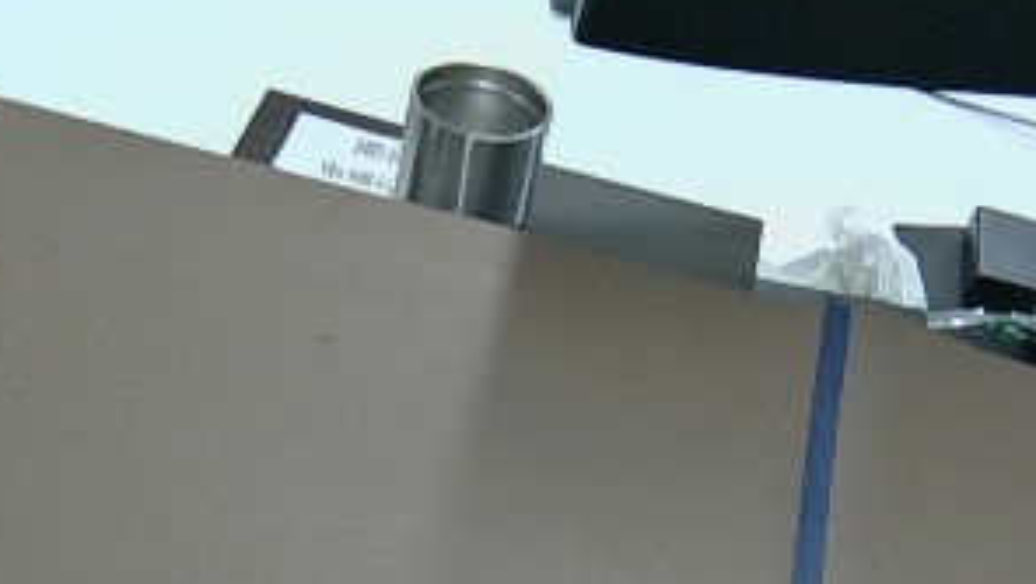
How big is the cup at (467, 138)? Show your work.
True size ≈ 5.3 cm
Endpoints: (407, 125), (540, 155)
Size in the image = √((540 - 407)² + (155 - 125)²) = 136 px
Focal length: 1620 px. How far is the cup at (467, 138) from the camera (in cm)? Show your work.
Depth = focal length · true size / size in the image = 1620 · 5.3 / 136 = 63.1 cm
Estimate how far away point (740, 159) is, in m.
0.86
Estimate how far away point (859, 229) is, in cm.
84.0
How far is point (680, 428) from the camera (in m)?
0.55
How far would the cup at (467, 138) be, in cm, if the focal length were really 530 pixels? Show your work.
Depth = focal length · true size / size in the image = 530 · 5.3 / 136 = 20.7 cm
